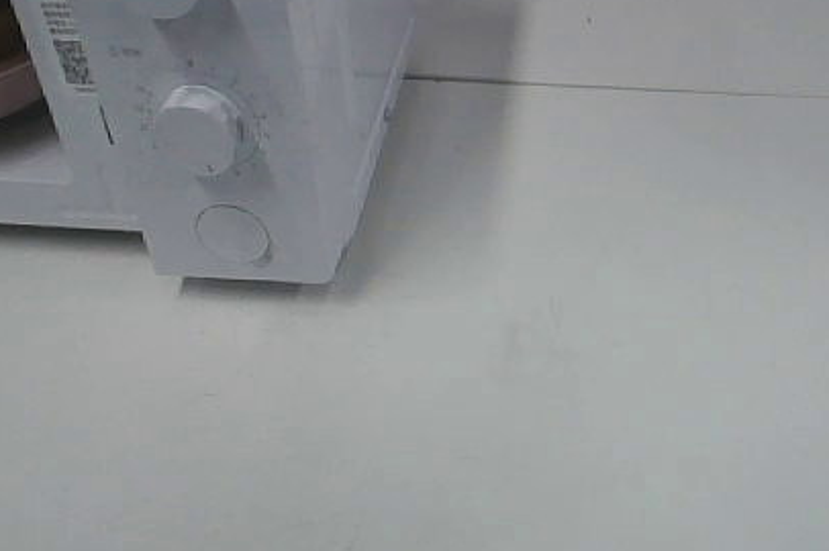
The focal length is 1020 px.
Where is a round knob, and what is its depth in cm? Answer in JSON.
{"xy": [201, 131], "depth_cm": 44.9}
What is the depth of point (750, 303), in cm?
54.4
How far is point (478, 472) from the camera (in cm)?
45.9
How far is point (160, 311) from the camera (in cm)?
53.1
